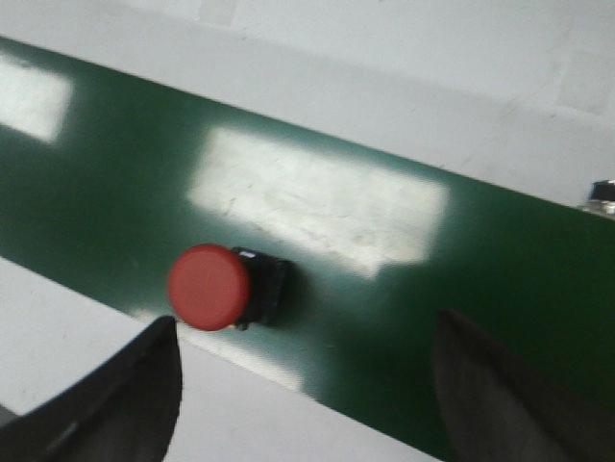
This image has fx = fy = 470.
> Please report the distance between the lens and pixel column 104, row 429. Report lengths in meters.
0.074 meters
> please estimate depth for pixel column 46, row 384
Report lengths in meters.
0.384 meters
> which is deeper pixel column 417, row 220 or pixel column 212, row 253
pixel column 417, row 220
